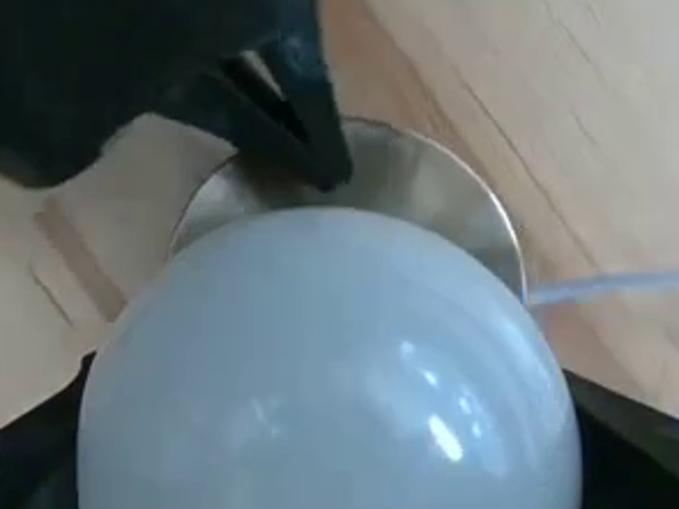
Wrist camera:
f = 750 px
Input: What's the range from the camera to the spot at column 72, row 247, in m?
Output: 0.216
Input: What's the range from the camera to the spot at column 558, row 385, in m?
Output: 0.083
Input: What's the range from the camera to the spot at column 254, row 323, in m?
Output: 0.074
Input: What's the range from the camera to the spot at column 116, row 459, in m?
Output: 0.073
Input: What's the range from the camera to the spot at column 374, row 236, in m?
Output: 0.081
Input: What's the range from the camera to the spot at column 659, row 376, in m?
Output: 0.219
